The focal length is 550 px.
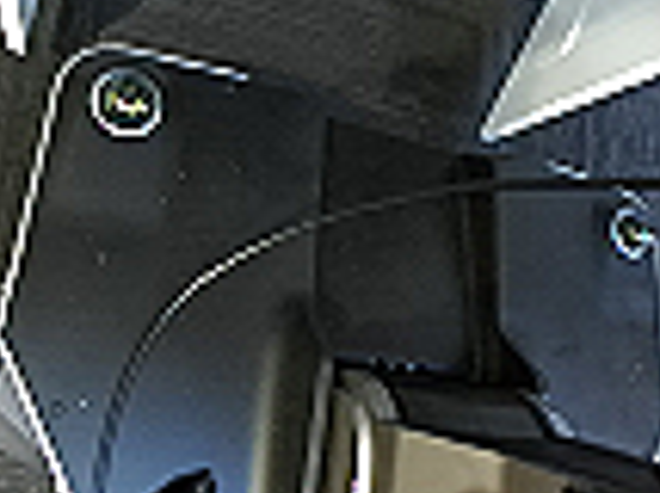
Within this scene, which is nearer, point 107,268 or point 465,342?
point 107,268

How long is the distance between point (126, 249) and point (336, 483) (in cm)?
22.2

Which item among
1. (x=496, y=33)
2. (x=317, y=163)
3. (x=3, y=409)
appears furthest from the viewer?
(x=496, y=33)

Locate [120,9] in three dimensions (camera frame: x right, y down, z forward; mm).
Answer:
(-267, -302, 688)

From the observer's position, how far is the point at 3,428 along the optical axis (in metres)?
0.354

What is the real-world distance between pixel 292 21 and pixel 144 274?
20.96 inches

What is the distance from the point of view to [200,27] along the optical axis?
2.408ft

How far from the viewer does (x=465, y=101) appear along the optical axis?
3.017ft

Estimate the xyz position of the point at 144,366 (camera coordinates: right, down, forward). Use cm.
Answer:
(-13.1, 8.5, 38.0)

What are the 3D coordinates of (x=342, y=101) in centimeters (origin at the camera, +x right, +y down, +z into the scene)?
(1.6, -21.1, 81.8)

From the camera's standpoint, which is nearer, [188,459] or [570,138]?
[188,459]

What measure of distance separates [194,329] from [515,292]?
316 millimetres

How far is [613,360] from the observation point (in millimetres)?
590

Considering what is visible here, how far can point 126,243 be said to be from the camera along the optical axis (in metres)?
0.395

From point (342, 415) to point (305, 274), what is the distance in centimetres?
12.2

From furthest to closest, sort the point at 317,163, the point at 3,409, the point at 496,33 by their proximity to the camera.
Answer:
the point at 496,33, the point at 317,163, the point at 3,409

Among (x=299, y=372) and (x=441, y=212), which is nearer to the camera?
(x=299, y=372)

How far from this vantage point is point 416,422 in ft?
1.196

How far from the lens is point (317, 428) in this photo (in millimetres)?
392

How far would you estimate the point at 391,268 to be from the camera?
533 millimetres

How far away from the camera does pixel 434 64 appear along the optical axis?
900 millimetres

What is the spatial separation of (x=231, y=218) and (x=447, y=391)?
209 mm

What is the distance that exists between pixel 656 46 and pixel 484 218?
26.9 centimetres
